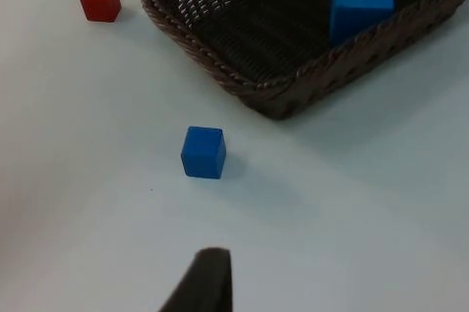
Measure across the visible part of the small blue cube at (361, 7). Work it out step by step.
Actual size ≈ 5.2 cm
Edge pixels: (331, 6), (393, 9)
Size in pixels = √((393 − 331)² + (9 − 6)²) = 62 px
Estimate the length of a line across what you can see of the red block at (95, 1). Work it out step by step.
Actual size ≈ 3.7 cm
Edge pixels: (81, 1), (119, 1)
Size in pixels = 119 − 81 = 38 px
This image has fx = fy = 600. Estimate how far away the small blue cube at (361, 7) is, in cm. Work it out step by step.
Distance from the camera = focal length × actual size / size in pixels = 600 × 5.2 / 62 = 50.3 cm
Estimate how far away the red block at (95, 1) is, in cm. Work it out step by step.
Distance from the camera = focal length × actual size / size in pixels = 600 × 3.7 / 38 = 58.4 cm
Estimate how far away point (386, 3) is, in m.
0.508
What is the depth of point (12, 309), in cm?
41.9
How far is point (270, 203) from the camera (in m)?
0.463
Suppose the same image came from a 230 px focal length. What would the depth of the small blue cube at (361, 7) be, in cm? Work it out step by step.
Distance from the camera = focal length × actual size / size in pixels = 230 × 5.2 / 62 = 19.3 cm
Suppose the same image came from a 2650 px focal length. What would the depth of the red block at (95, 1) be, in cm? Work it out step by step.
Distance from the camera = focal length × actual size / size in pixels = 2650 × 3.7 / 38 = 258.0 cm
